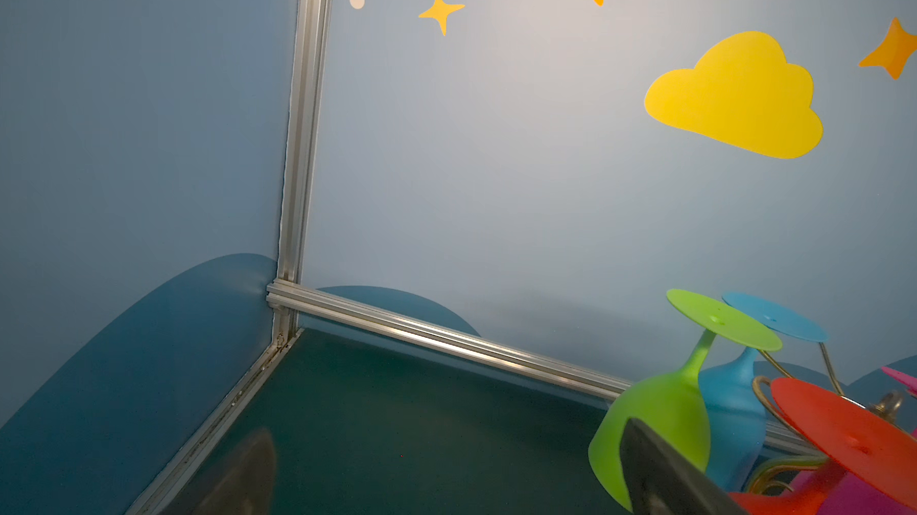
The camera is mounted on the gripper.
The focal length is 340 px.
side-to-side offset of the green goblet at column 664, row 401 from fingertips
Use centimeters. 18.0 cm right, approximately.
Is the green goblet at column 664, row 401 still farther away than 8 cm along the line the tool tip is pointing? Yes
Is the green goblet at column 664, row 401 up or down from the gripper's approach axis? It's down in the gripper's frame.
